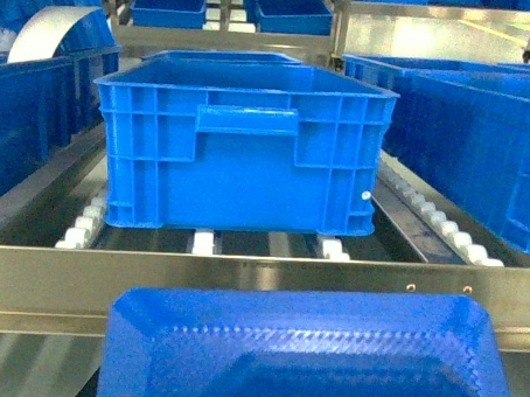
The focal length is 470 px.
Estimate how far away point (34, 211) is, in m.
0.568
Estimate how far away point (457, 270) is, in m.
0.456
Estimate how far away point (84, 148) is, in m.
0.814
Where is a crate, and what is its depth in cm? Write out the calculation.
Position in the image: (242, 146)
Edges: (106, 137), (381, 148)
Size in pixels = sqrt((381 - 106)**2 + (148 - 137)**2) = 275 px
True size ~ 28.9 cm
Depth = focal length * true size / size in pixels = 470 * 28.9 / 275 = 49.4 cm
